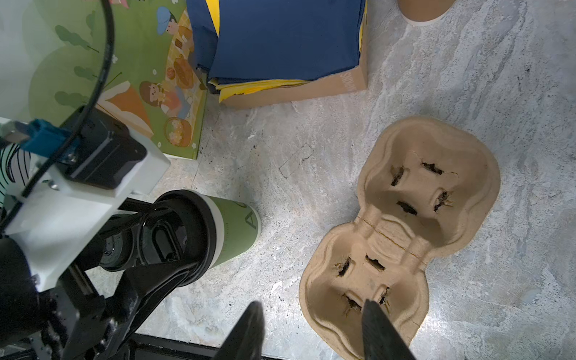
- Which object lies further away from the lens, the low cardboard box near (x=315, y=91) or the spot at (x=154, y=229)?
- The low cardboard box near (x=315, y=91)
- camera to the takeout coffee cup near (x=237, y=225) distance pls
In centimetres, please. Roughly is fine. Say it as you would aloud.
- Twenty-nine centimetres
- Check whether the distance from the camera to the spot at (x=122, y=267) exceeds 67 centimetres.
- No
